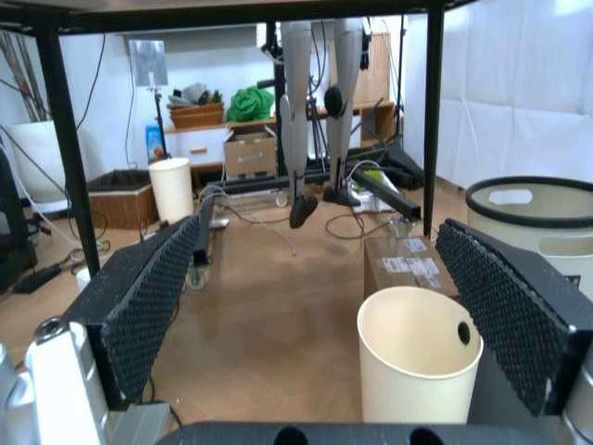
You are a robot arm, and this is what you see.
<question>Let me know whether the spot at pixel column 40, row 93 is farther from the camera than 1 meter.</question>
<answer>Yes.</answer>
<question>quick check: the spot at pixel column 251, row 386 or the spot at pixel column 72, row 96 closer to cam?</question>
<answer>The spot at pixel column 251, row 386.</answer>
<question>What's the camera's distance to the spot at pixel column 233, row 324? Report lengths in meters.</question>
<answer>Roughly 1.06 meters.</answer>
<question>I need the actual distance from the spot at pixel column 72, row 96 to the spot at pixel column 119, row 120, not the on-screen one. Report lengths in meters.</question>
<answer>Roughly 0.32 meters.</answer>
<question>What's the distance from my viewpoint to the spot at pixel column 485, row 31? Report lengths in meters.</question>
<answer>Roughly 1.52 meters.</answer>
